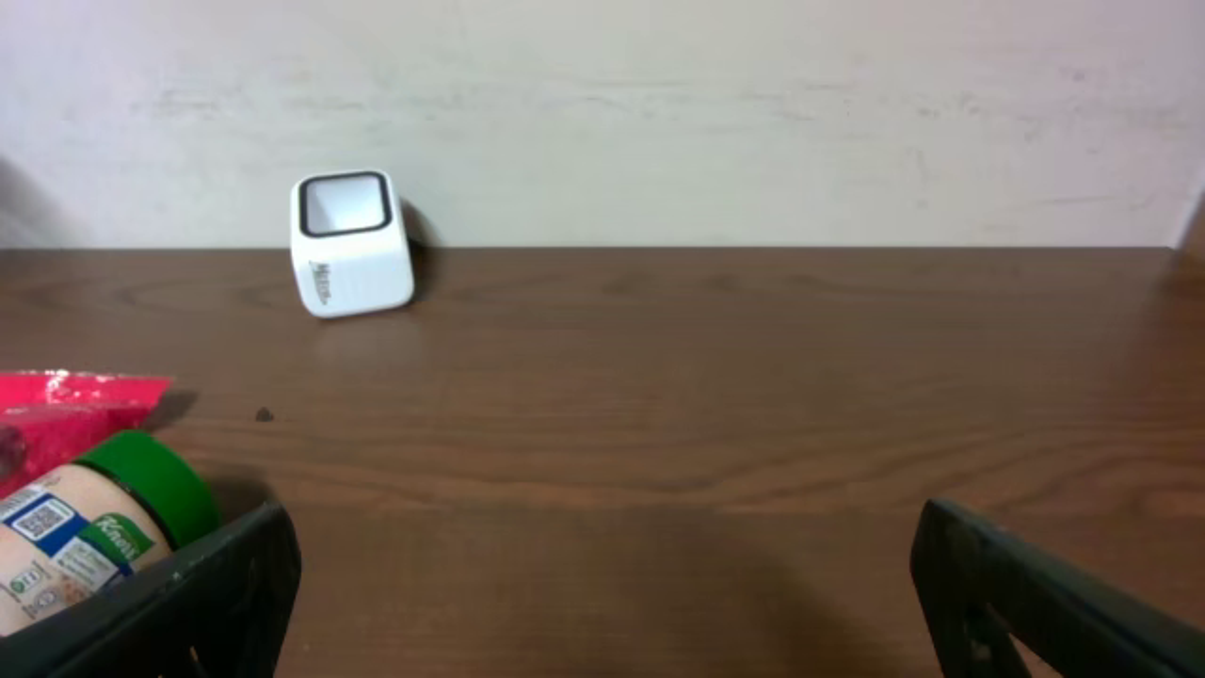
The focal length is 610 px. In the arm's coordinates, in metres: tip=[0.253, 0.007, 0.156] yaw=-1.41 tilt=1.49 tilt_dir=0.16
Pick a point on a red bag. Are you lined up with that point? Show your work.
Red bag: pixel (64, 407)
Where the gripper would land if lowered straight down: below the image
Gap right in the image ≈ -0.306 m
Gap up in the image ≈ 0.210 m
Image right, in the arm's axes = (cos(yaw), sin(yaw)) = (cos(-1.41), sin(-1.41)) = (0.160, -0.987)
Image up, in the arm's axes = (-sin(yaw), cos(yaw)) = (0.987, 0.160)
Move = gap right * image right + gap up * image up = -0.306 * (0.160, -0.987) + 0.210 * (0.987, 0.160) = (0.158, 0.336) m
New position = tip + move = (0.253, 0.007) + (0.158, 0.336) = (0.411, 0.343) m
Distance to move = sqrt(0.158^2 + 0.336^2) = 0.371 m
Lined up (within 0.02 m)? 0.371 >= 0.02, so no
